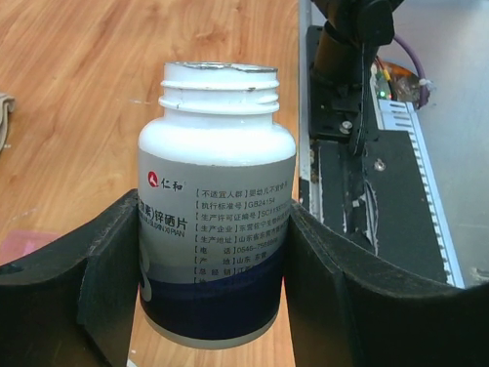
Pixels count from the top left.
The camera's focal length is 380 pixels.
(1) Estimate the camera's range to the white pill bottle @ [217, 161].
Solution: 99 millimetres
(2) What's the white pill bottle @ [217, 161]'s width?
Solution: 45 millimetres
(3) How long is the white pill bottle @ [217, 161] in actual size?
Solution: 84 millimetres
